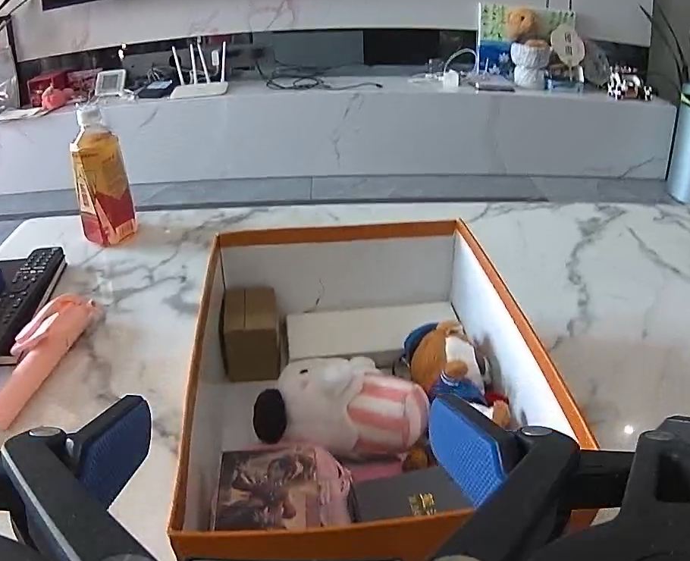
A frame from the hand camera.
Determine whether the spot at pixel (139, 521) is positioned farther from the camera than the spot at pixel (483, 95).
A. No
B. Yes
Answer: A
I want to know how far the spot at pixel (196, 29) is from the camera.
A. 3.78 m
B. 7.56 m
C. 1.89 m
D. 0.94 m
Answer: C
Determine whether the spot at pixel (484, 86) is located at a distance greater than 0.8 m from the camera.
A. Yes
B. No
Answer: A
